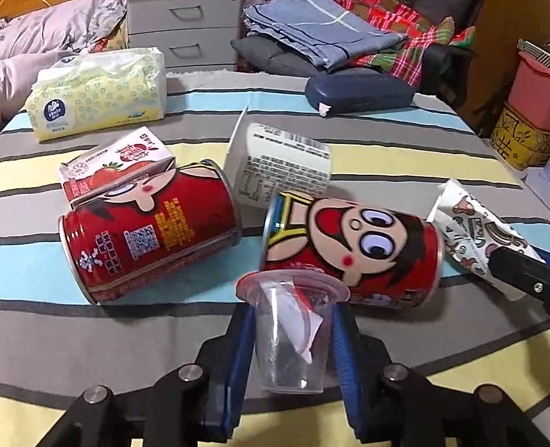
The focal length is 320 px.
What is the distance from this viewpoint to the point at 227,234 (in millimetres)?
153

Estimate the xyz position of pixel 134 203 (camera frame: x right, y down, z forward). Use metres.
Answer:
(-0.063, -0.009, 0.133)

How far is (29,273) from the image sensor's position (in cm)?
14.9

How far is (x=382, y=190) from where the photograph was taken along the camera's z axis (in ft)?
0.765

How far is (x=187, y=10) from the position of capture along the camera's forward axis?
82.1 centimetres

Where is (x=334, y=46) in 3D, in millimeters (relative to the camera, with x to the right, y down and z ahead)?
(111, -345, 548)

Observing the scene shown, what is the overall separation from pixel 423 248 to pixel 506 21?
3.332 ft

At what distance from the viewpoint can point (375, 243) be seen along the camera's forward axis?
13.3 cm

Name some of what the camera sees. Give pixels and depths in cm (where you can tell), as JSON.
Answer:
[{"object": "clear plastic cup", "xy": [290, 332]}, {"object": "strawberry milk carton", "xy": [115, 165], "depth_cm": 17.4}, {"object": "white paper cup", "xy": [282, 168], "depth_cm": 17.1}, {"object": "striped tablecloth", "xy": [38, 364], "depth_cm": 11.6}, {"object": "tissue pack", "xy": [97, 101], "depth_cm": 23.2}, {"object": "dark blue case", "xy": [358, 95], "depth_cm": 31.1}]

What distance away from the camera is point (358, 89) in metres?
0.315

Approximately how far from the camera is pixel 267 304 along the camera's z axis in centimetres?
10.5

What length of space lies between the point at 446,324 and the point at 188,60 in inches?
41.89

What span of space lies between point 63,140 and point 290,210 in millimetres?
239

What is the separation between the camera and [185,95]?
312 mm

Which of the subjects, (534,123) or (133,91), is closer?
(133,91)

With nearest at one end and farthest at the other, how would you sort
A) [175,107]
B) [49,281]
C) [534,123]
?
[49,281]
[175,107]
[534,123]

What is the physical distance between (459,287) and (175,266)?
167mm

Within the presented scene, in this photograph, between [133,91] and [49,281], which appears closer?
[49,281]
